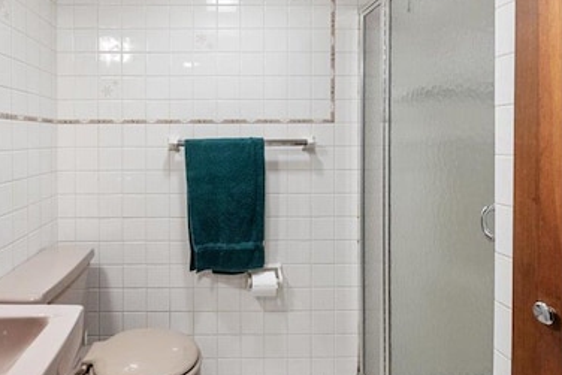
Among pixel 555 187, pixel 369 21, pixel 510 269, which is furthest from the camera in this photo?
pixel 369 21

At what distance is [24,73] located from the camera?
5.06 ft

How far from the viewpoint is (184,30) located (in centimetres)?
185

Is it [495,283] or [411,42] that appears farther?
[411,42]

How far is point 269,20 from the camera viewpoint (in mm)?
1858

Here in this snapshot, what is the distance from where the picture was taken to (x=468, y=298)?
116 centimetres

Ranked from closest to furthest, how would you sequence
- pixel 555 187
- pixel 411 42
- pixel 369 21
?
1. pixel 555 187
2. pixel 411 42
3. pixel 369 21

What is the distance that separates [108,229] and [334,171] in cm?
106

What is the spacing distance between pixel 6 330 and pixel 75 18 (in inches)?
56.2

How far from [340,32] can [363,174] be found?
2.18 feet

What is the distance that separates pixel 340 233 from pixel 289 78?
0.76 metres

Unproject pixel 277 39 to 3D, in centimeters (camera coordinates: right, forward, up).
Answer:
(-2, 187, 68)

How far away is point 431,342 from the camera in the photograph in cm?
139

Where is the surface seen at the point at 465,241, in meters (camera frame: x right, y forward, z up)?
(0.51, 1.16, -0.14)

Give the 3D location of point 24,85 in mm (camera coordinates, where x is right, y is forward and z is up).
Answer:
(-964, 1546, 385)

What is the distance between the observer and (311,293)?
1.99 meters

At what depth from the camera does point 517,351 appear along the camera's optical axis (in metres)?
0.83

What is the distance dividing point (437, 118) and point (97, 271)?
5.15 feet

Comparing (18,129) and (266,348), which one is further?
(266,348)

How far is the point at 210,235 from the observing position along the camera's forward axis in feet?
6.08

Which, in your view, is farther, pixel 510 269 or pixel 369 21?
pixel 369 21

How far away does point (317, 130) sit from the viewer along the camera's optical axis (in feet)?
6.31

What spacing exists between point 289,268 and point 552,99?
1.43 metres
